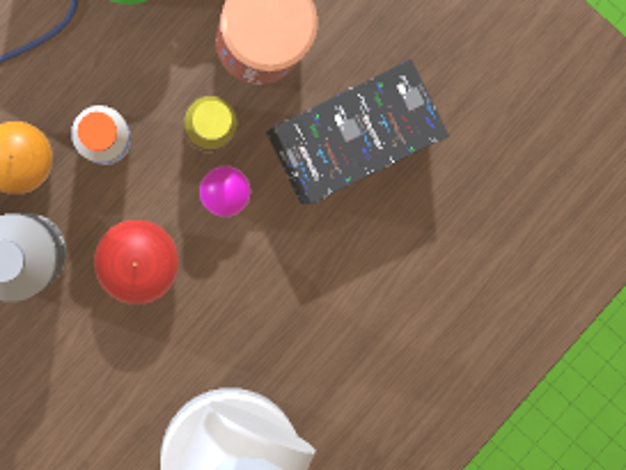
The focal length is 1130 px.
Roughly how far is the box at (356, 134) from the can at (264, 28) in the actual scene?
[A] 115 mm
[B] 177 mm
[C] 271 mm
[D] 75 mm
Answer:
[A]
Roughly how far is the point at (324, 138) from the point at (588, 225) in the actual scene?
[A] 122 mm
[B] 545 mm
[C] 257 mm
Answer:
[C]
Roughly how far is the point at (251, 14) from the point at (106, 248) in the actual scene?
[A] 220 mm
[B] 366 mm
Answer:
[A]
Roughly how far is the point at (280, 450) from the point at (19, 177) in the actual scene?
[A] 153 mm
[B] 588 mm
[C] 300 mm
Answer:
[C]
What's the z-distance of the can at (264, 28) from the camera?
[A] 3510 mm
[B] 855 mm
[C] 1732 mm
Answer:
[B]
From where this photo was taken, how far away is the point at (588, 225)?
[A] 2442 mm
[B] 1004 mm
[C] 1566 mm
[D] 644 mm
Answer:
[B]
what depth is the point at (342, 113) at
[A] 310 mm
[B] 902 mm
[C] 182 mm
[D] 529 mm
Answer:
[B]
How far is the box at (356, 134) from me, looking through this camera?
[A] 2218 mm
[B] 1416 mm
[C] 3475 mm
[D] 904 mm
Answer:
[D]
